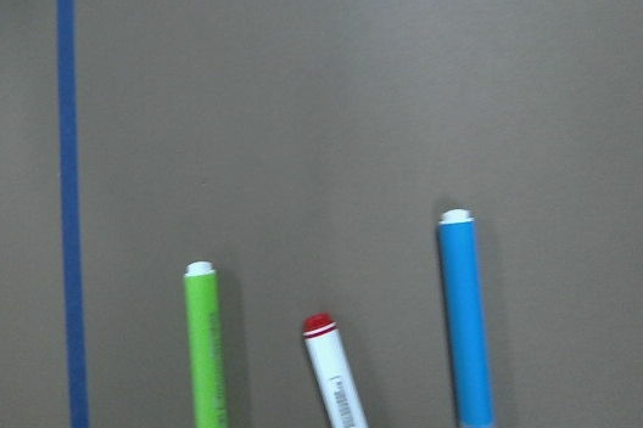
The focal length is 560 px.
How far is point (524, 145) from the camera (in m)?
0.277
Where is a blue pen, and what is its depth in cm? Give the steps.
Pixel: (464, 344)
Edge pixels: (448, 340), (486, 336)
Apparent span = sqrt((486 - 448)^2 + (340 - 336)^2) = 38 px
Actual span: about 1.7 cm
Depth = focal length * actual span / apparent span = 560 * 1.7 / 38 = 25.1 cm
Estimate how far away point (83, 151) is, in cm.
30.3
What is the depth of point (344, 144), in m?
0.287
